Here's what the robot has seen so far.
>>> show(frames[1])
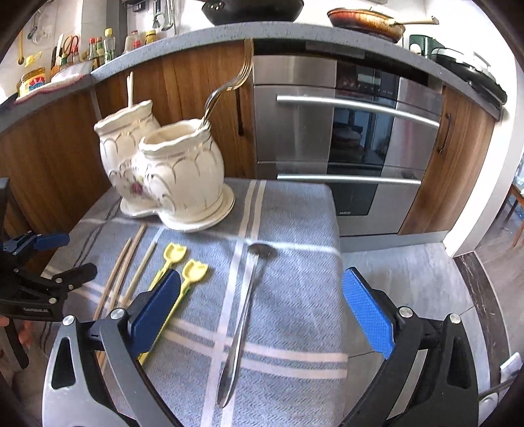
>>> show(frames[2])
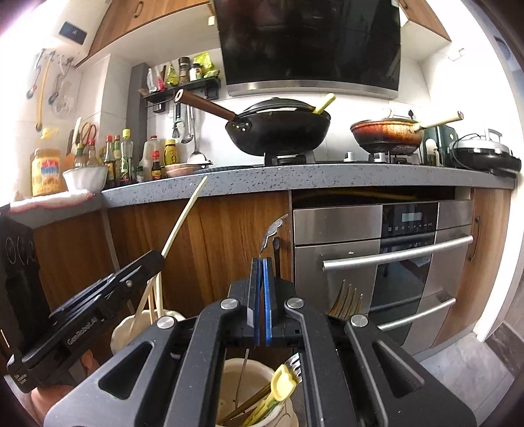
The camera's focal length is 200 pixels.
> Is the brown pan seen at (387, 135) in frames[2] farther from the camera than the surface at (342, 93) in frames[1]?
Yes
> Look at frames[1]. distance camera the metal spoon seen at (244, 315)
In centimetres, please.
Roughly 16.1 cm
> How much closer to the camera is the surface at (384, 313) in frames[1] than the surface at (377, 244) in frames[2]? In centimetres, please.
33.0 cm
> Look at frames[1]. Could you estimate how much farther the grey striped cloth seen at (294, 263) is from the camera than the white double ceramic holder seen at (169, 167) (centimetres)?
Roughly 2.9 cm
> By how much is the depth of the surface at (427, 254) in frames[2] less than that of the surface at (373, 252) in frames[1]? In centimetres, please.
45.6 cm
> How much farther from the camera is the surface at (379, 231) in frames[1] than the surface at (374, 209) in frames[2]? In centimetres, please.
33.9 cm
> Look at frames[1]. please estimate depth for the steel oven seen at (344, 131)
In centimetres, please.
Roughly 47.3 cm
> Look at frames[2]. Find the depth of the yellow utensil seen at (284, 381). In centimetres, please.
Roughly 10.3 cm
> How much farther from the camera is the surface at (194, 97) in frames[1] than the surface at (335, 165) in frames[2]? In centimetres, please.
7.6 cm
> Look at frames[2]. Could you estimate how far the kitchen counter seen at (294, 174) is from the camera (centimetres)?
Roughly 35.1 cm
